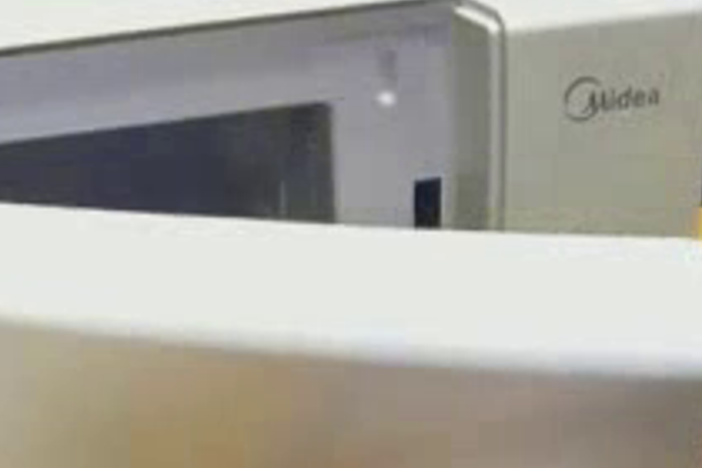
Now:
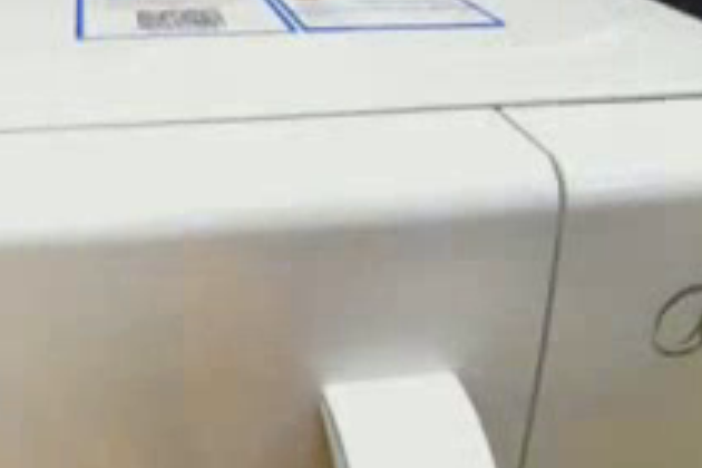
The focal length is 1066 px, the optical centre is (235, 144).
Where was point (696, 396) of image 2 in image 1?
[597, 141]
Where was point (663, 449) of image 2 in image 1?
[585, 175]
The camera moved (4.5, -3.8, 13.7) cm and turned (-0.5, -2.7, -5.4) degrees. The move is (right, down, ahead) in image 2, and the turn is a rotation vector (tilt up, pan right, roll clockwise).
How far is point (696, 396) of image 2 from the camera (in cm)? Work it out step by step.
Match in image 1: (597, 141)
Lens distortion: too large to triangulate
Depth by eye ≈ 15.2 cm
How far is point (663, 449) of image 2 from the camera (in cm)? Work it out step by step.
Match in image 1: (585, 175)
Lens distortion: too large to triangulate
Depth by eye ≈ 15.6 cm
